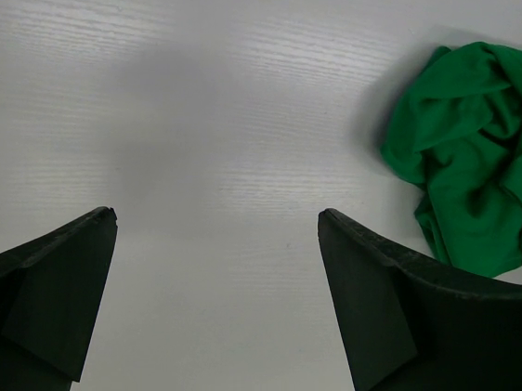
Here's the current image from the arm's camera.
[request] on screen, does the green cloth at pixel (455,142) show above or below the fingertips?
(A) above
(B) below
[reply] A
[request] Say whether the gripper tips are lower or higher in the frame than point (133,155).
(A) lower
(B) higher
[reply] A
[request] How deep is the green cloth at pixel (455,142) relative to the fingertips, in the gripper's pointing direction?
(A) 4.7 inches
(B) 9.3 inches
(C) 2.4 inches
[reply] A
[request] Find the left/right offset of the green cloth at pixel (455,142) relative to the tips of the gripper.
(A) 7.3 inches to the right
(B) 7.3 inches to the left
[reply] A
